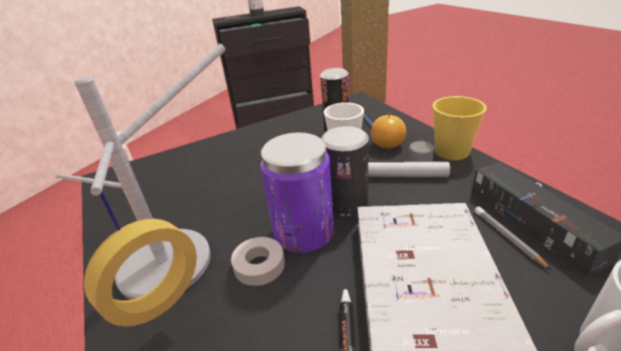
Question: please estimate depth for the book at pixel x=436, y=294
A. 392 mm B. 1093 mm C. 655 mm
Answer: A

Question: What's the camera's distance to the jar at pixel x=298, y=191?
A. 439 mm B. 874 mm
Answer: A

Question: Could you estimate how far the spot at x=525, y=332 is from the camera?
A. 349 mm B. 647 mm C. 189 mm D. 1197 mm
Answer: A

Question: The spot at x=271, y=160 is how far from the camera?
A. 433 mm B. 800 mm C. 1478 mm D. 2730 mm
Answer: A

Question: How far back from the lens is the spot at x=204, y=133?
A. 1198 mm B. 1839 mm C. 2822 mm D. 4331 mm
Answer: C

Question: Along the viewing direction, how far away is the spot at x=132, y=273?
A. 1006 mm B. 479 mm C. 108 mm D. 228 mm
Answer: B

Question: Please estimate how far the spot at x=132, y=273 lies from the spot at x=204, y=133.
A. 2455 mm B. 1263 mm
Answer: A

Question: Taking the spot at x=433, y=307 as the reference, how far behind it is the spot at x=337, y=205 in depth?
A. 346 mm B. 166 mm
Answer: B

